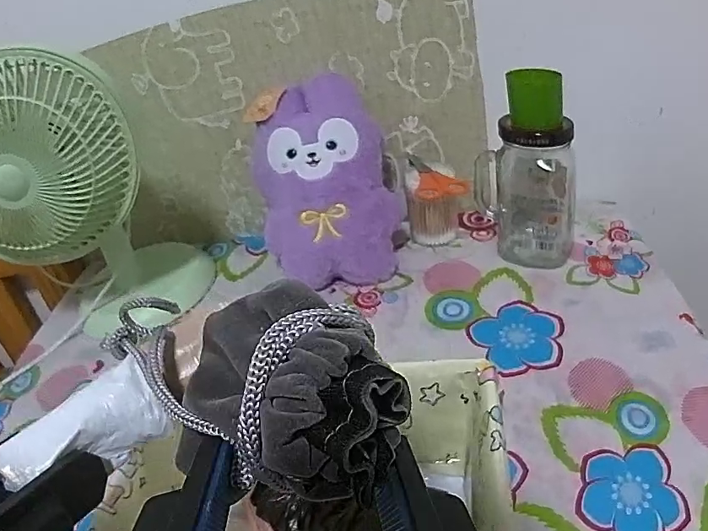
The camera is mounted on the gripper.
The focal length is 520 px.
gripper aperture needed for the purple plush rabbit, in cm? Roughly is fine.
12 cm
